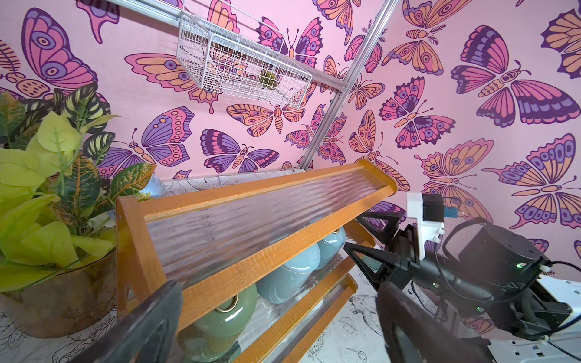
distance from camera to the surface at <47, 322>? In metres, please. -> 0.280 m, roughly.
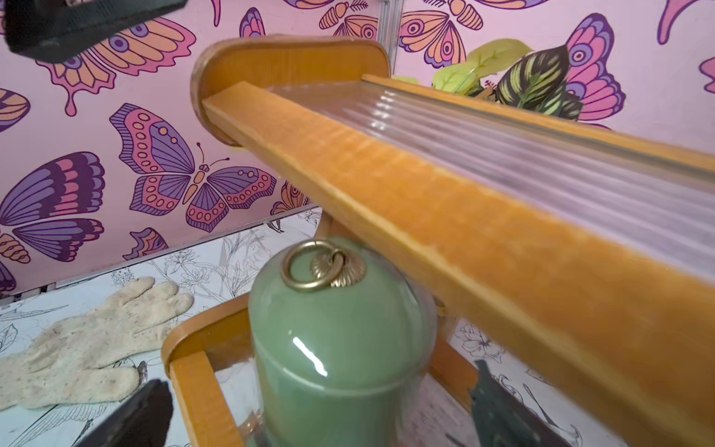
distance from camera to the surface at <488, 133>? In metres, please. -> 0.120 m, roughly.
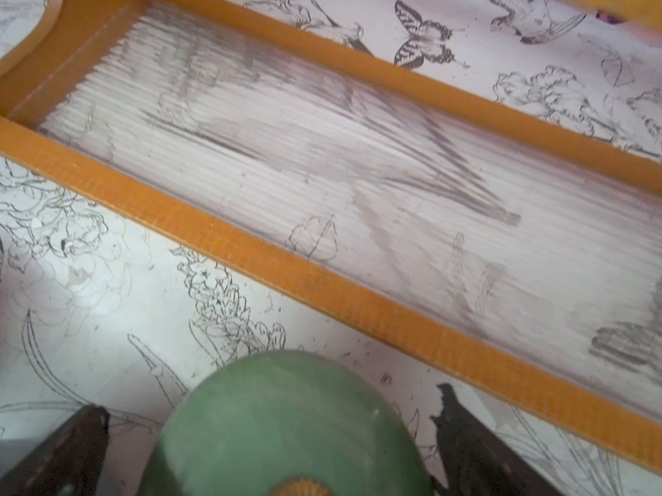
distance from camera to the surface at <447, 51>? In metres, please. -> 0.325 m, roughly.
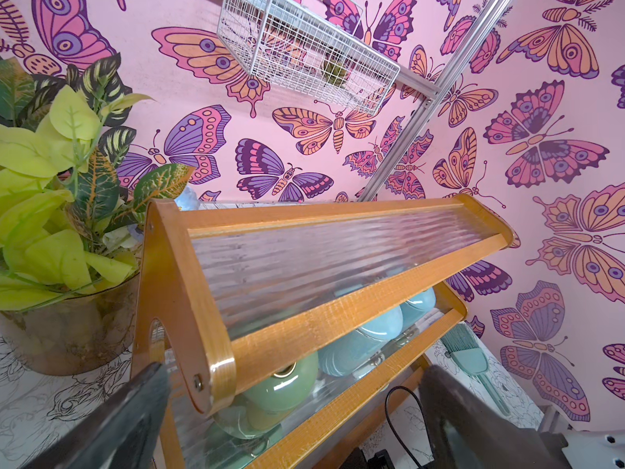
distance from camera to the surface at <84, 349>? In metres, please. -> 0.294 m, roughly.
